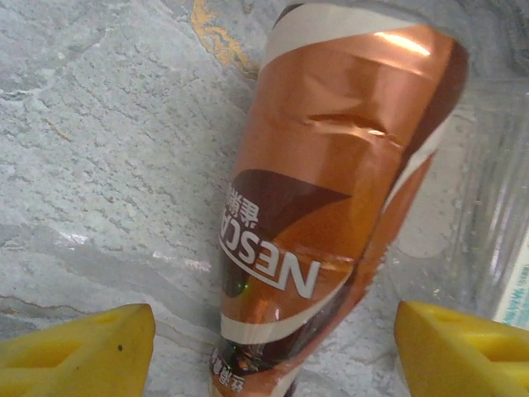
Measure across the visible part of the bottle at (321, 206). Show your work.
Actual size ≈ 5.0 cm
Edges: (231, 182), (399, 227)
Apparent size = sqrt((399 - 231)^2 + (227 - 182)^2) = 174 px
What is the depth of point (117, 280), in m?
0.132
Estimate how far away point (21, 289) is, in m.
0.122
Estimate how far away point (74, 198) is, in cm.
12.1
